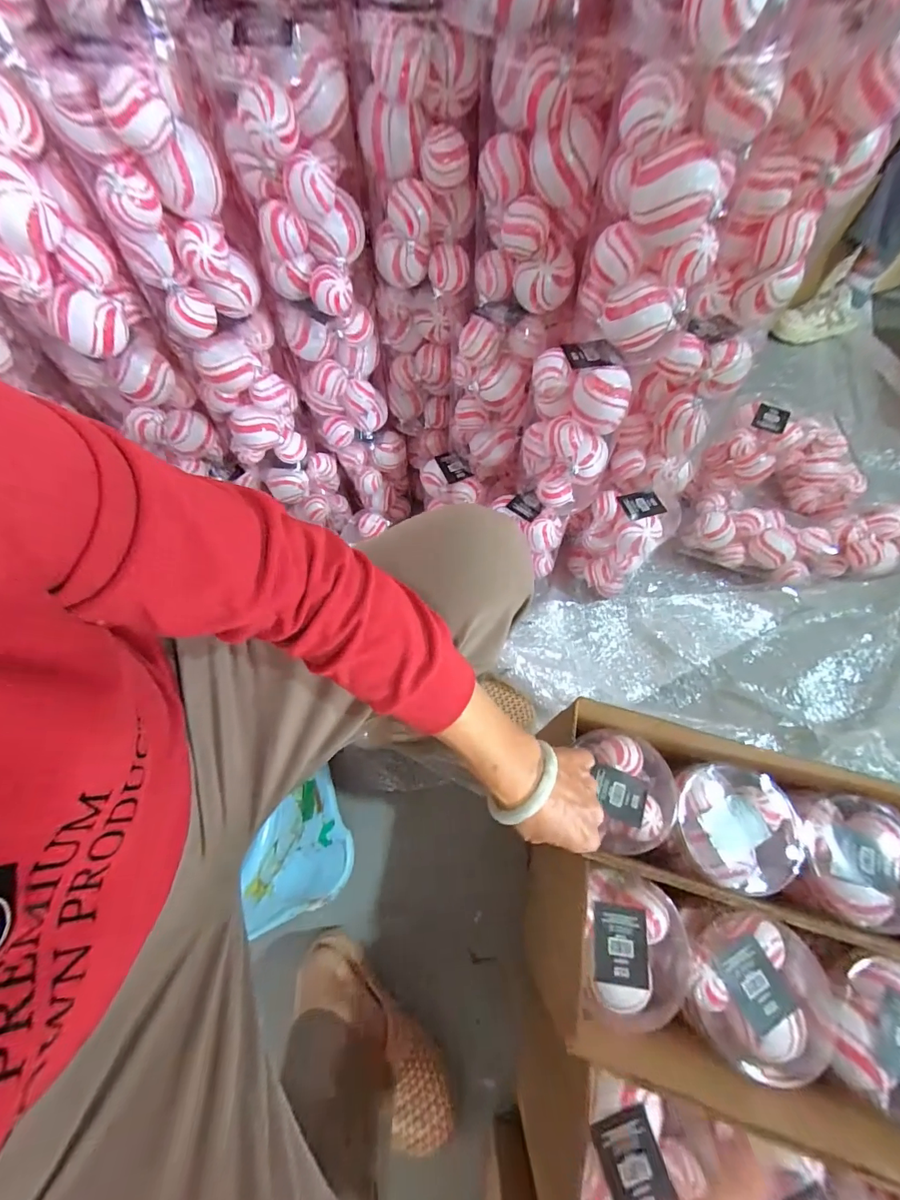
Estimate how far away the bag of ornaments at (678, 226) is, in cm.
40.9
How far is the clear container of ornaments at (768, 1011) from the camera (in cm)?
42.9
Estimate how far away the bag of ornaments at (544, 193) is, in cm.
45.0
